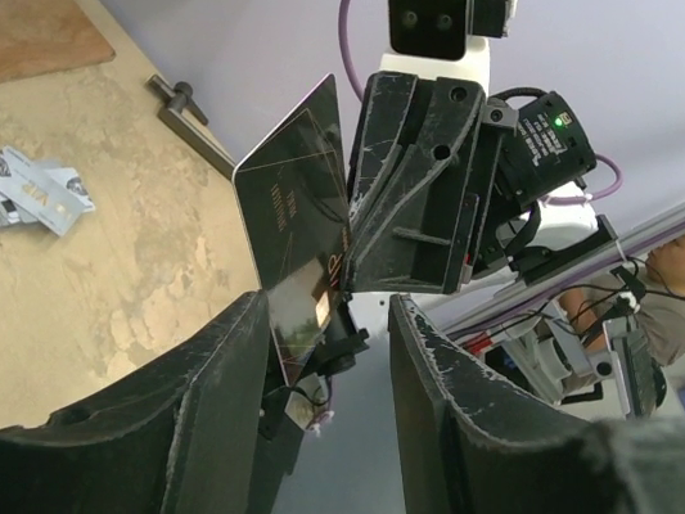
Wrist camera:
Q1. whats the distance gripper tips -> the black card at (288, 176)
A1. It measures 0.035 m.

